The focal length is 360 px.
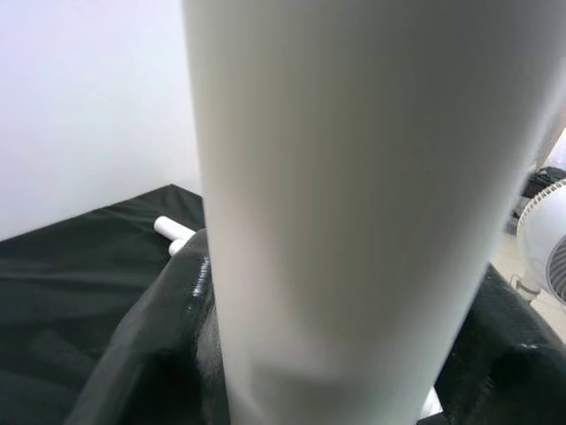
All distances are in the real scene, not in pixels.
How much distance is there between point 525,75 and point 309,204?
0.032 meters

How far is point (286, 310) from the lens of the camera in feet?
0.202

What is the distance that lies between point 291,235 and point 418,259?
20mm

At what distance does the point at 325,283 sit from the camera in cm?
5.8

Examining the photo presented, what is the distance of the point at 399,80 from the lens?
0.044 m

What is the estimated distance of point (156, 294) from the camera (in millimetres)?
63

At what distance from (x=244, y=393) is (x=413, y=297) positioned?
34 mm

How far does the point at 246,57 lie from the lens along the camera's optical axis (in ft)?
0.156

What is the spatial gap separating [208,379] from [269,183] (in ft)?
0.116

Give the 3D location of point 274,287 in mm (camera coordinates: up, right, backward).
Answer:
(-12, -2, -61)

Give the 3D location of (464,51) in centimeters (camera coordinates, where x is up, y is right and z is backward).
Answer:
(2.0, 2.1, -4.3)

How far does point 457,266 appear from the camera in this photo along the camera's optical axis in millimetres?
59

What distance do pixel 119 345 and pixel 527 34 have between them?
71 mm

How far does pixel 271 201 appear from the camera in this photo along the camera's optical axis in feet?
0.179

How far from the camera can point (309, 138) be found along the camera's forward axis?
0.049m

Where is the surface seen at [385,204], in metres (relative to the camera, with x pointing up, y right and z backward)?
(0.002, 0.014, -0.051)

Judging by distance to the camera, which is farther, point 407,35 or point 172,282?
point 172,282

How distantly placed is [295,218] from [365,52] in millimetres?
24

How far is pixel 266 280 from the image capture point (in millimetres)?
61

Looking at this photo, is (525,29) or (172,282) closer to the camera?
(525,29)
